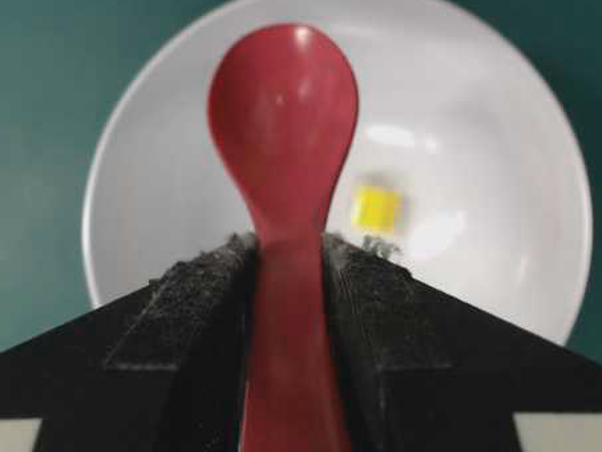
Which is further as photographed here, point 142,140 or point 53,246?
point 53,246

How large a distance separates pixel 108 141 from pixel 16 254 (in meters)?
0.10

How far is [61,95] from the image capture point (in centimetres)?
34.4

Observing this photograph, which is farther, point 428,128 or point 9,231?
point 9,231

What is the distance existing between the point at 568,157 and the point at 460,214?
5.9 cm

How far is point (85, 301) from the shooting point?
0.33 meters

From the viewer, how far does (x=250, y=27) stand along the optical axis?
0.27 metres

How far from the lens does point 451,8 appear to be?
254 millimetres

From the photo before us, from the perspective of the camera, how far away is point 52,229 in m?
0.34

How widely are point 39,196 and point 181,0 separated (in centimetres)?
9.5

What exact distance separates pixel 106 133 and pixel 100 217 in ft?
0.09

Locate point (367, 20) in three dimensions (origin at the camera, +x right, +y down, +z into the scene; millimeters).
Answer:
(21, -65, 274)

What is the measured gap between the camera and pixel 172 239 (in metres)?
0.29

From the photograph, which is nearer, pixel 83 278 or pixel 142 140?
pixel 142 140

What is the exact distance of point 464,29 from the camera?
0.26 metres

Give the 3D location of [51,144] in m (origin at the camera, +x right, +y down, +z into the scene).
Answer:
(-0.099, -0.032, 0.343)

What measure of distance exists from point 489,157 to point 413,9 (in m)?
0.06

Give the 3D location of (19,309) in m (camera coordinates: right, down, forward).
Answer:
(-0.110, 0.033, 0.339)

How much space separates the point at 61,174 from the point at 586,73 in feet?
0.67

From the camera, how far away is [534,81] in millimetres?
249

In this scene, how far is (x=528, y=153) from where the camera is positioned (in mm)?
266
